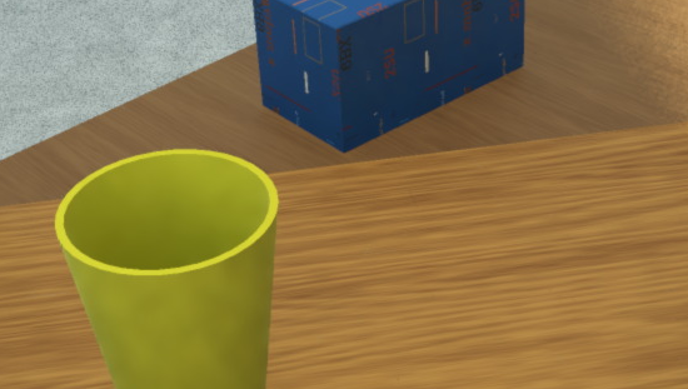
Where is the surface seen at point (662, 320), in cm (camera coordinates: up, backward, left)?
(-5.2, -58.8, -13.0)

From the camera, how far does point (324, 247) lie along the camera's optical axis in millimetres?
643

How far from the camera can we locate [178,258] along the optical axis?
56.6 cm

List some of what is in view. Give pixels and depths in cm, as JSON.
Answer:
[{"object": "cup", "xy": [184, 317], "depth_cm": 49.7}, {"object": "box", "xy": [389, 30], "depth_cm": 70.7}]

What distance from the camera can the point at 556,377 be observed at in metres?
0.563

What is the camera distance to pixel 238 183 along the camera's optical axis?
543 millimetres

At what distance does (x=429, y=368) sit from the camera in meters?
0.571

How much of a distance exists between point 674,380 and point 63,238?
0.785 ft

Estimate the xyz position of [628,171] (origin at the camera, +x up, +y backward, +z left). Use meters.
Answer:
(0.011, -0.681, -0.134)

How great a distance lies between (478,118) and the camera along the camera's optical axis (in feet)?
2.444

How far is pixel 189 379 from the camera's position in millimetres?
518

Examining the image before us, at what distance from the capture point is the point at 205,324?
50.3 centimetres
